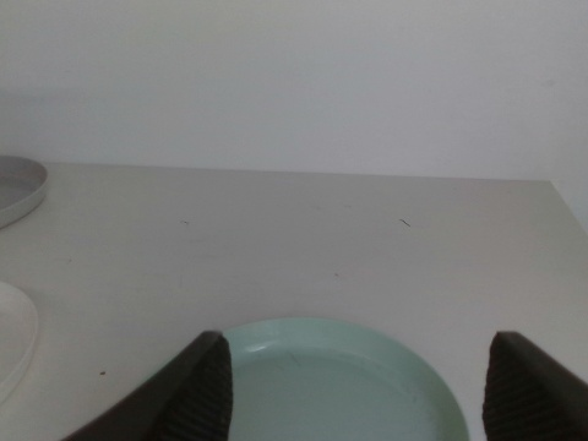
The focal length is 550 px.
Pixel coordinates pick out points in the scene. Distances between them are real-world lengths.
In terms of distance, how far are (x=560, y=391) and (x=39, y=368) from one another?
34.8 centimetres

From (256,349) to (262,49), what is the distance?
14.23 inches

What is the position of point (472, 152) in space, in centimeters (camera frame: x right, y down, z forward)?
(20.6, -7.9, 63.0)

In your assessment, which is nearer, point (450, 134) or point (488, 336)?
point (488, 336)

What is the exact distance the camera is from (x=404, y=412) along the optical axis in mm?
314

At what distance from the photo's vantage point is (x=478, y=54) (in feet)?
1.902

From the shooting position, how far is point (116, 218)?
0.565m

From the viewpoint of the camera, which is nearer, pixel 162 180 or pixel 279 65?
pixel 279 65

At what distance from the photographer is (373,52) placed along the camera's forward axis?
0.592 meters

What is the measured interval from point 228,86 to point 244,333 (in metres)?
0.349

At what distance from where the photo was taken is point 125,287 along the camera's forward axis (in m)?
0.450

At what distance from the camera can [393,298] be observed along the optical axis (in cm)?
42.6

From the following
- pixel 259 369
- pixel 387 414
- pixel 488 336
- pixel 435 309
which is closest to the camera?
pixel 387 414

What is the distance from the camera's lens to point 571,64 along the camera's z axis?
0.573 metres

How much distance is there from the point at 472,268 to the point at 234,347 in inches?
8.63

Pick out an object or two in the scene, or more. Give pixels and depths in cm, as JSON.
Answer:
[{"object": "pale mint green bowl", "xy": [333, 380], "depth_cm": 34.1}]

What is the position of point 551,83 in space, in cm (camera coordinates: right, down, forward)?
(27.7, -14.7, 58.5)

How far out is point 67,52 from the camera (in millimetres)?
634
